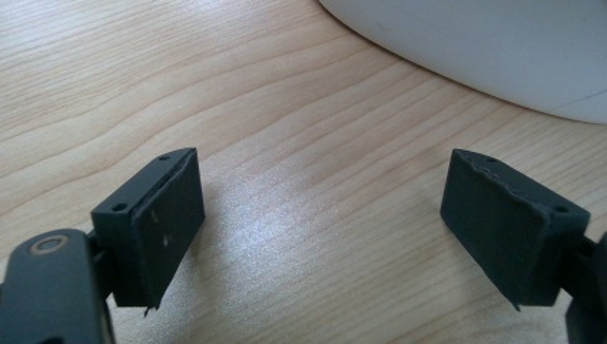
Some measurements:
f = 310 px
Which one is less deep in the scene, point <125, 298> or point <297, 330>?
point <125, 298>
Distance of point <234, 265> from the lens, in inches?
4.0
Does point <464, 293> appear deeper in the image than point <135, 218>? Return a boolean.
True
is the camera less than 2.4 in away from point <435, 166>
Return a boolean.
False
